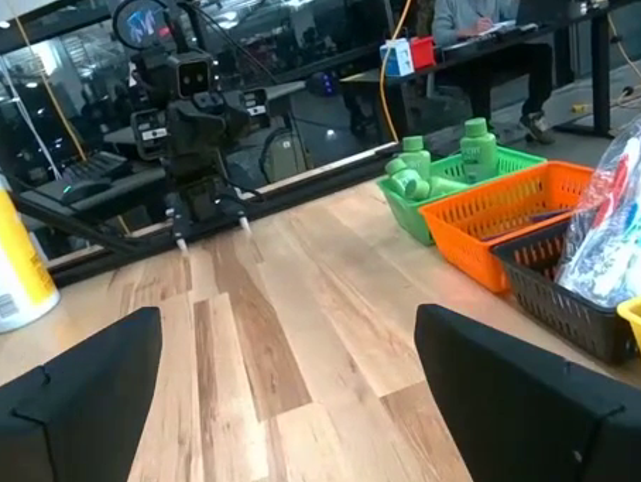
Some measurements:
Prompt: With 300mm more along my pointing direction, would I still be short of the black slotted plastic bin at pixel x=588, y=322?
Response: no

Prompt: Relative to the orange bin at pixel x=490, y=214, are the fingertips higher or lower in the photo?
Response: lower

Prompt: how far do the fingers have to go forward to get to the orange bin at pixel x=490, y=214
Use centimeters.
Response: 35.1cm

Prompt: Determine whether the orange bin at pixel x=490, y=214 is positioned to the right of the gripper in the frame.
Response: yes

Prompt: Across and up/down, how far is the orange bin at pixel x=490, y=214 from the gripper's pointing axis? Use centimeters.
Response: right 23.1cm / down 8.1cm

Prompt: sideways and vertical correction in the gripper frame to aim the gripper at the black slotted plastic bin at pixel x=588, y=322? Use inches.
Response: right 7.8in / down 3.5in

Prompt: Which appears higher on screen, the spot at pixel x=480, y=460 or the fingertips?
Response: the fingertips

